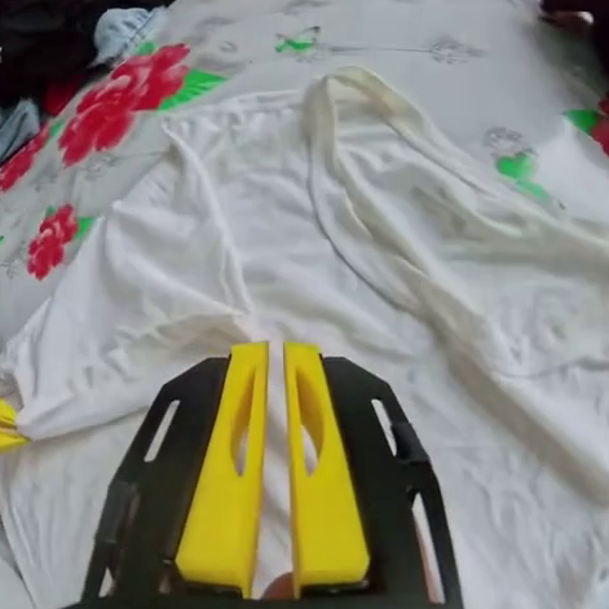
The distance between the camera and pixel (340, 338) comes out to 23 cm.
Measured from the camera, pixel (35, 552) is 23 cm away.
Measured from the camera, pixel (294, 91) is 33 cm away.
From where the picture was taken, pixel (392, 312) is about 23 cm away.
In this image, the depth of pixel (204, 105) is roughly 37 cm.
